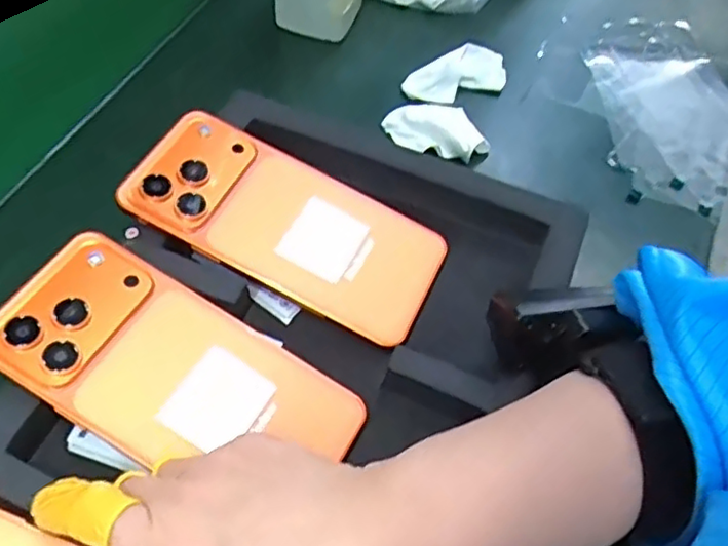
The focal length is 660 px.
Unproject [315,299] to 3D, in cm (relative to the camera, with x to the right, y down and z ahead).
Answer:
(-2.4, 1.3, 32.9)

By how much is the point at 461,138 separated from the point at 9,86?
1.24 metres

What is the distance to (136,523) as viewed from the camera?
8.58 inches

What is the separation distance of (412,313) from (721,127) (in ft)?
0.87

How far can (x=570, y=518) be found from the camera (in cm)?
22.1

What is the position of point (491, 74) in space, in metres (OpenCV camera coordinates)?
(0.087, -0.136, 0.450)

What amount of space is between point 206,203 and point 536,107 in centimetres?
24.0

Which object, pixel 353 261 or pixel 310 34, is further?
pixel 310 34

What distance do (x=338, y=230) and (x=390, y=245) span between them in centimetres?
2.9

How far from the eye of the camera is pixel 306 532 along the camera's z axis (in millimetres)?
214

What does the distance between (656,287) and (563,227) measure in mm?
105

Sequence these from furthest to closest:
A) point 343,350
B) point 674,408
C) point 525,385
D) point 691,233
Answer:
point 691,233 > point 343,350 > point 525,385 > point 674,408

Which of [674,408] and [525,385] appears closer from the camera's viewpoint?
[674,408]

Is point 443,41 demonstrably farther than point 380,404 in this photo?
Yes

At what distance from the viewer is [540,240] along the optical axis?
1.161 ft

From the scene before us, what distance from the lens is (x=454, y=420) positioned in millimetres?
308

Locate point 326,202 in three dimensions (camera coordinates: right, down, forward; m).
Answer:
(-0.020, -0.038, 0.354)

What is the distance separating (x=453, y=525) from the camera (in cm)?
21.8

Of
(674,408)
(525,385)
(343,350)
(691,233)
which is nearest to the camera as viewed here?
(674,408)

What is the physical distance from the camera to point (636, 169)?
1.382 ft

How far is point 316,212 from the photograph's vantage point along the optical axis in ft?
1.15

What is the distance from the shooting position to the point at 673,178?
0.41 meters

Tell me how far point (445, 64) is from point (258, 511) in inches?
12.62
